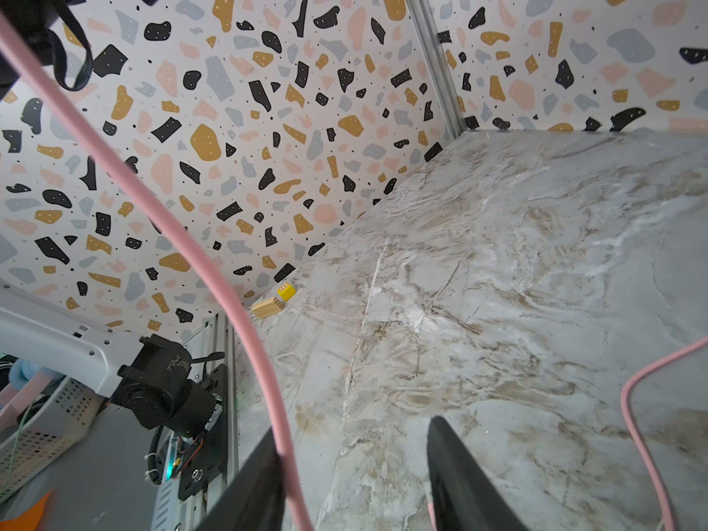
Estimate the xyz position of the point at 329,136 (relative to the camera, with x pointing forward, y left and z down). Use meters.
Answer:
(0.701, 0.056, -0.286)

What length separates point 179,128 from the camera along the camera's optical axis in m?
0.601

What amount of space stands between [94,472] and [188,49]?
744 mm

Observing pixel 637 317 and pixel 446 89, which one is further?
pixel 446 89

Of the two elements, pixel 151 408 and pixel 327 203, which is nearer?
pixel 151 408

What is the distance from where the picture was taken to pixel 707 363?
8.71 inches

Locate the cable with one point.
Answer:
[171, 230]

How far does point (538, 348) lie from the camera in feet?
0.961

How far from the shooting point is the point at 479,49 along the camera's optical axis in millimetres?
605

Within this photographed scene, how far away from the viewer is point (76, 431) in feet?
2.085

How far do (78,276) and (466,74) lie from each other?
93.2 centimetres

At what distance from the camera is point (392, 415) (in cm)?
32.5

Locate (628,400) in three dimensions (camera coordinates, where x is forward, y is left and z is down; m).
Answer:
(0.231, -0.216, 0.099)

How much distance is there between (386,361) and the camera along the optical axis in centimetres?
37.7

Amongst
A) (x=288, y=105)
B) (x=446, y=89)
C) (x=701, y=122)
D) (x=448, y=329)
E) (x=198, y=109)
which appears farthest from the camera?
(x=446, y=89)

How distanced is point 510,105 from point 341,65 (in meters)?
0.375

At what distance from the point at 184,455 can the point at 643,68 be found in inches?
32.58

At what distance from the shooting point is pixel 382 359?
0.384m
